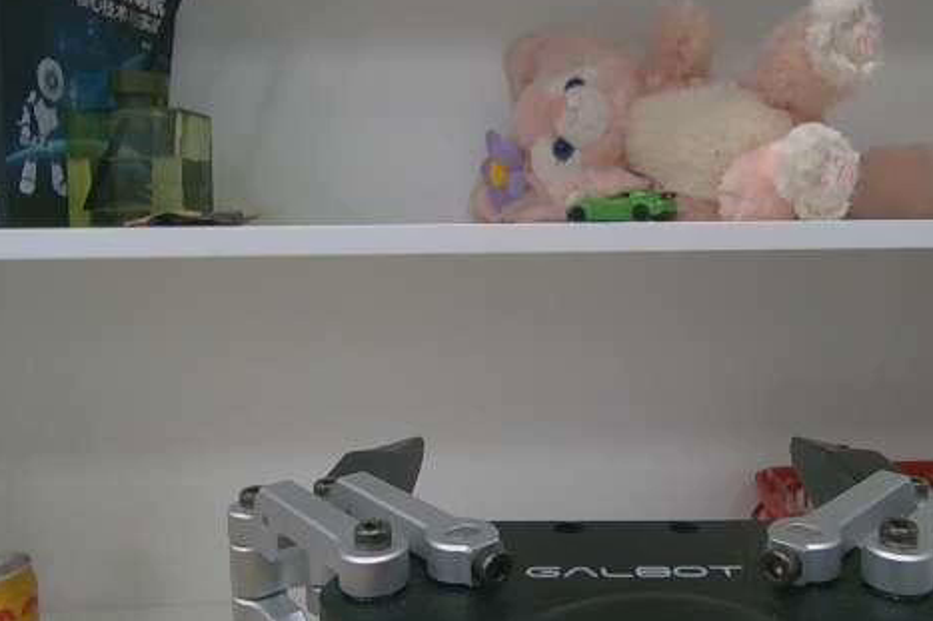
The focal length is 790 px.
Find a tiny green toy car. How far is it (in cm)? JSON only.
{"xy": [626, 204], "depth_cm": 55.6}
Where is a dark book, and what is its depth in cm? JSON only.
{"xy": [66, 24], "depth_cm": 56.8}
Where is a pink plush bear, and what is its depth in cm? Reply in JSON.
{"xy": [698, 132], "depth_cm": 60.2}
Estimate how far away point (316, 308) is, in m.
0.714
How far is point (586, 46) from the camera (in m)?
0.678
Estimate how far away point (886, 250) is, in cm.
74.7
